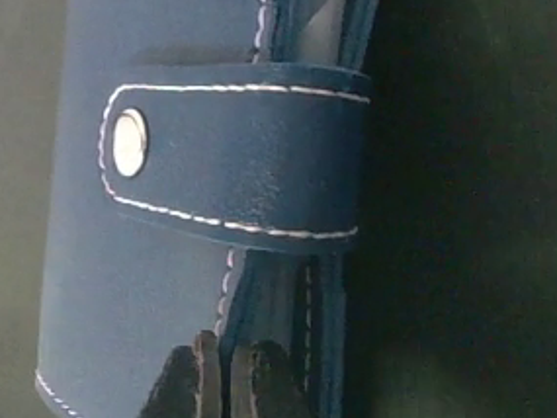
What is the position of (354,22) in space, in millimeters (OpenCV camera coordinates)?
(10, -24, 99)

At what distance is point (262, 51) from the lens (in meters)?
0.092

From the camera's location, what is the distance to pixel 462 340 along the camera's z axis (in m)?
0.099

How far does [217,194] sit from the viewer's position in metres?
0.094

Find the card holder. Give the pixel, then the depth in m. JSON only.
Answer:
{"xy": [174, 98], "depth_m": 0.099}

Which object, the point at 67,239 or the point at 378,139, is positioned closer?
the point at 378,139

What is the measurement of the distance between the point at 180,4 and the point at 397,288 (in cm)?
4.9

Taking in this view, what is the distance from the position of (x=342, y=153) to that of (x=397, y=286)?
0.024 meters

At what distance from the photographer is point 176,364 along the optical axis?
0.086 m

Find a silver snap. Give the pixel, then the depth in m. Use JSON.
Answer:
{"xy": [131, 141], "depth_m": 0.106}

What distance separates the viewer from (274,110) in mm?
89

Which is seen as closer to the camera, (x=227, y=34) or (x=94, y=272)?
(x=227, y=34)

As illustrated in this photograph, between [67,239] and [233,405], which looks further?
[67,239]

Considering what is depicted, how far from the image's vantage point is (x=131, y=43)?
11.6 centimetres

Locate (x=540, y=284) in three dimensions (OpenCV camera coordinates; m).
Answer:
(0.029, 0.008, 0.091)

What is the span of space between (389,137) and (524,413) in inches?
1.49

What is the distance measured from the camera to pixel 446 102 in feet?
0.329

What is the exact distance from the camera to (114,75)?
10.9 cm

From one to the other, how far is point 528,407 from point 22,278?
14.2 cm
